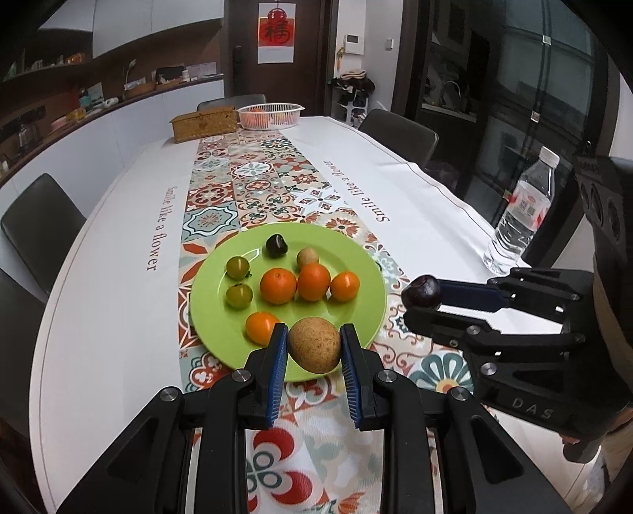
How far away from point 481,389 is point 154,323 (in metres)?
0.305

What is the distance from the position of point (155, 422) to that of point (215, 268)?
24.1 centimetres

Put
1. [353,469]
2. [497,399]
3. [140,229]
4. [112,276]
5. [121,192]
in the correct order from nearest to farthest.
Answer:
[497,399] → [353,469] → [112,276] → [140,229] → [121,192]

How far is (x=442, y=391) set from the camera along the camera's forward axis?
199mm

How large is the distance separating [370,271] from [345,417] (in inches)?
6.56

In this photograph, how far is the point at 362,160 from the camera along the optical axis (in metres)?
0.590

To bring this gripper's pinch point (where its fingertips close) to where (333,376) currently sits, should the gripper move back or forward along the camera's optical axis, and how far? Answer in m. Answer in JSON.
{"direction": "forward", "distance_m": 0.082}

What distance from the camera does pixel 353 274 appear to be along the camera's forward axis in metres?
0.263

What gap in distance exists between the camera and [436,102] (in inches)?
78.70

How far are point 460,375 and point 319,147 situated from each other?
0.660 meters

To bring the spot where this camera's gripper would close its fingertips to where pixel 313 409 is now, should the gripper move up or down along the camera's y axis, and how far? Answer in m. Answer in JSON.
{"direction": "down", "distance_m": 0.091}

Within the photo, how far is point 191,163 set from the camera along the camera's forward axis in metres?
0.566

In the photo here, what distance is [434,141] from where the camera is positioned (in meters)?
0.552

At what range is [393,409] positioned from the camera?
0.202ft

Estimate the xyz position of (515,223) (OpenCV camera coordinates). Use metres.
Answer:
(0.293, -0.065, 0.258)

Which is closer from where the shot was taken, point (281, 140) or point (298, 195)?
point (298, 195)

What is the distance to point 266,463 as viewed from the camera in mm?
153

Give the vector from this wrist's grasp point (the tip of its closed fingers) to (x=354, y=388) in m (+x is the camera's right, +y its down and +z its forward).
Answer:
(0.015, 0.008, -0.052)

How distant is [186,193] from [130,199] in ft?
0.559

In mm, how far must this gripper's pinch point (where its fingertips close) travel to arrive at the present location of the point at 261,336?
99

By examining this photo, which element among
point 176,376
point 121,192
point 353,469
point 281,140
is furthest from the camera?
point 281,140

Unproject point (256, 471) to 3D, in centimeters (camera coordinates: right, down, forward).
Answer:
(-4.8, 16.9, 14.6)

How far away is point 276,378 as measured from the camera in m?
0.085

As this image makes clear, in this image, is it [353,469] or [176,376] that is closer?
[353,469]

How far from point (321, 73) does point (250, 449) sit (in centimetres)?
253.8

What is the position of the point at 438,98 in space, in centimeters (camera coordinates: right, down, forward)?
(139.2, -190.9, 196.2)

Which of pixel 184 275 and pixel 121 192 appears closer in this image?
pixel 184 275
